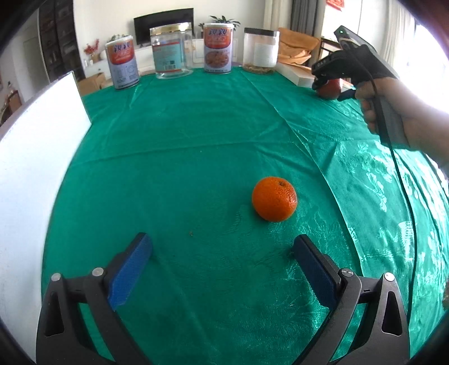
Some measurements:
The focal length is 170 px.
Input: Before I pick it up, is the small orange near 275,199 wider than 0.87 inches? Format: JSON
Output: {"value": true}
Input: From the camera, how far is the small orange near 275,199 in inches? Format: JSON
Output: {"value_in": 4.3}
